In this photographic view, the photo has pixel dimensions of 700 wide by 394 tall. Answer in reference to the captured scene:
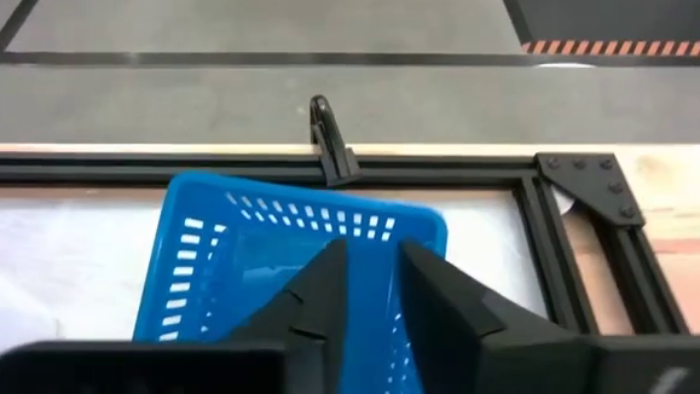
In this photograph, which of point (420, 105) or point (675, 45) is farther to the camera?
point (675, 45)

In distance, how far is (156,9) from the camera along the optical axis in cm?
177.8

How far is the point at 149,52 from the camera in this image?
1578mm

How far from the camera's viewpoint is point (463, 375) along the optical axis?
6.7cm

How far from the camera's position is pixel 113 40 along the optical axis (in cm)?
163.9

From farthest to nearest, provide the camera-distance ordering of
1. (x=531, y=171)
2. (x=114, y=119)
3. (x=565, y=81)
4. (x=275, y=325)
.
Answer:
(x=565, y=81)
(x=114, y=119)
(x=531, y=171)
(x=275, y=325)

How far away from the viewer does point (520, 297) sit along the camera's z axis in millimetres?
258

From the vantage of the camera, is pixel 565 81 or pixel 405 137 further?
pixel 565 81

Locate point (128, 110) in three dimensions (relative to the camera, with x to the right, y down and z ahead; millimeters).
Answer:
(-794, -310, 1394)

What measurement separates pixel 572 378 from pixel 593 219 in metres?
0.289

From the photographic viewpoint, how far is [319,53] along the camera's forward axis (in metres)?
1.599

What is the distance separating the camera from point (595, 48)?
1.689 metres

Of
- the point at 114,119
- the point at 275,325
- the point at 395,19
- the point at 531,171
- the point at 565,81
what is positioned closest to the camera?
the point at 275,325

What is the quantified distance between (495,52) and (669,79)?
0.698 metres

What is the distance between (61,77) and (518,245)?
1791mm

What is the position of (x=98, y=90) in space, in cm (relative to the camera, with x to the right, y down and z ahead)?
(-94.2, -40.1, 144.9)

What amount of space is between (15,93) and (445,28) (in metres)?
1.725

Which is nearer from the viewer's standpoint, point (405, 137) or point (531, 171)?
point (531, 171)

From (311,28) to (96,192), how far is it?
1596 mm

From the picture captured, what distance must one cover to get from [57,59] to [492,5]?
1.890m

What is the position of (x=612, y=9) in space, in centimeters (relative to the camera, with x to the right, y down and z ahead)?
(123.6, -88.5, 185.5)

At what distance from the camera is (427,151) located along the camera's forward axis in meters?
0.316

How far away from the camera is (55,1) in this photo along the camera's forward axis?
5.871 ft
